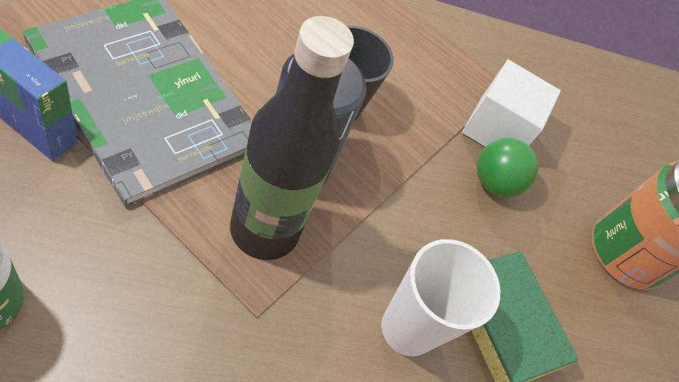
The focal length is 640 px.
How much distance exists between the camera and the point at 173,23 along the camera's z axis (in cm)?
61.1

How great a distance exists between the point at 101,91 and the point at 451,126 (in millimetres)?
336

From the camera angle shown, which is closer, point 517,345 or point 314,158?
point 314,158

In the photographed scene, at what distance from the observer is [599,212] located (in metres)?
0.643

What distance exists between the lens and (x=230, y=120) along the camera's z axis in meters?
0.570

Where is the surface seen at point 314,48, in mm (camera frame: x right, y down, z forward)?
(-13, -76, 340)

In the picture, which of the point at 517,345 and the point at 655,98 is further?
the point at 655,98

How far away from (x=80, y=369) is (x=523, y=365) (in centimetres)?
33.4

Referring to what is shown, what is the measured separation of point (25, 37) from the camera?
1.857ft

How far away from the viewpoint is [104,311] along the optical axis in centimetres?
47.4

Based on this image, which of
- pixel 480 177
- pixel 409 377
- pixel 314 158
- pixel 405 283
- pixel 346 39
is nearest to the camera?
pixel 346 39

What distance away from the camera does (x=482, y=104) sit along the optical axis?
60.8 cm

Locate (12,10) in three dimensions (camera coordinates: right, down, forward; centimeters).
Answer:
(-30.3, -16.7, 58.9)

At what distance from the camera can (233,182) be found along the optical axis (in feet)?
1.818

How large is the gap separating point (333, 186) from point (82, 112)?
224mm

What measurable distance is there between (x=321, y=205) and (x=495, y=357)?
193 mm

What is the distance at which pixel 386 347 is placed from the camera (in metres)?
0.514
